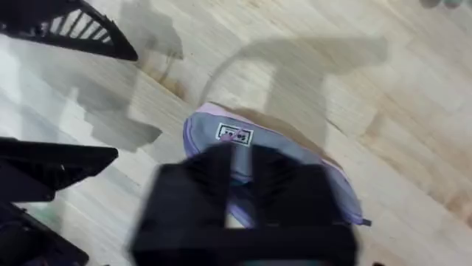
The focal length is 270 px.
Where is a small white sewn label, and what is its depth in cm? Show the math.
Position in the image: (240, 135)
Edges: (216, 130), (252, 138)
Apparent size = sqrt((252 - 216)^2 + (138 - 130)^2) = 37 px
Actual size ≈ 4.0 cm
Distance from the camera = focal length * actual size / apparent size = 270 * 4.0 / 37 = 29.2 cm
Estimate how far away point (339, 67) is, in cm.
32.4
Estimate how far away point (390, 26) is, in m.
0.31
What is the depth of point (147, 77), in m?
0.35
